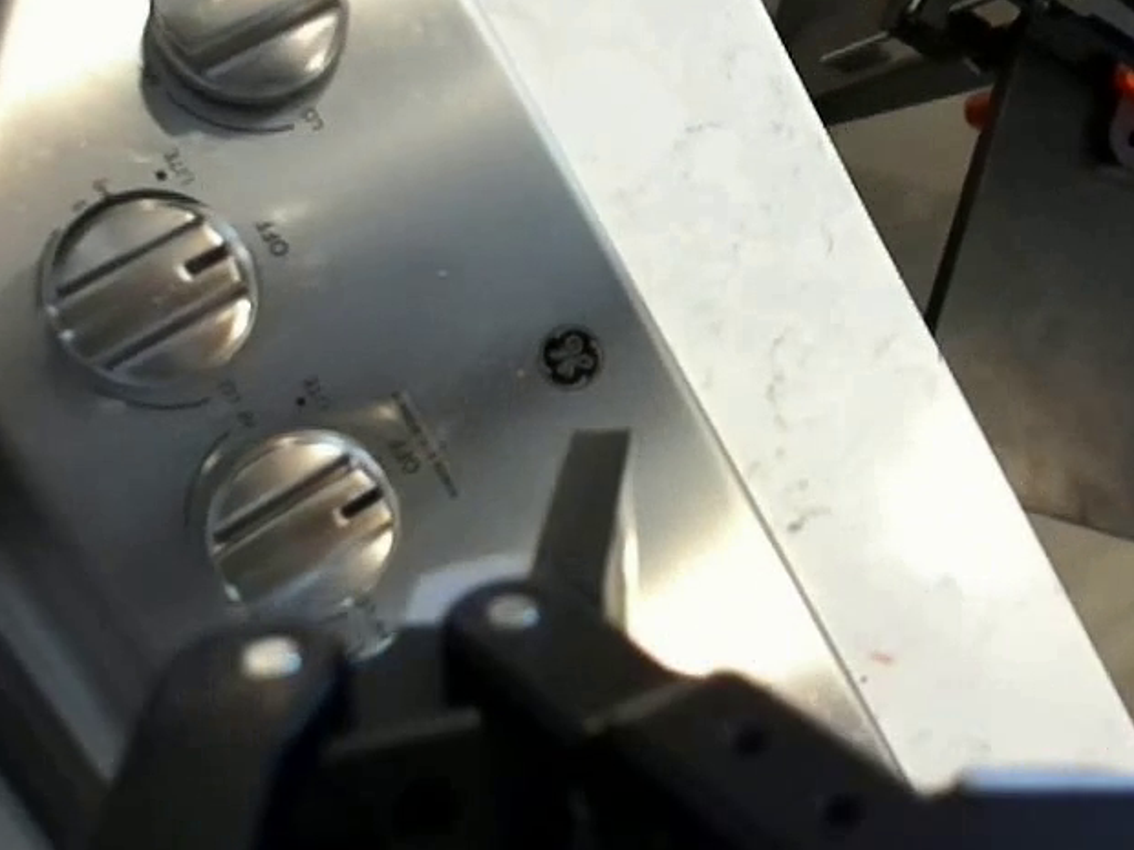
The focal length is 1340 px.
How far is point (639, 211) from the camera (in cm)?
35.8
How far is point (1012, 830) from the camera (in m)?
0.09
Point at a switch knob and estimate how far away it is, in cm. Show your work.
Location: (147, 265)
Endpoints: (73, 223), (228, 359)
Span in the image = sqrt((228 - 73)^2 + (359 - 223)^2) = 206 px
Actual span ≈ 4.3 cm
Depth = focal length * actual span / span in the image = 1340 * 4.3 / 206 = 28.0 cm
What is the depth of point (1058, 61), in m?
0.56
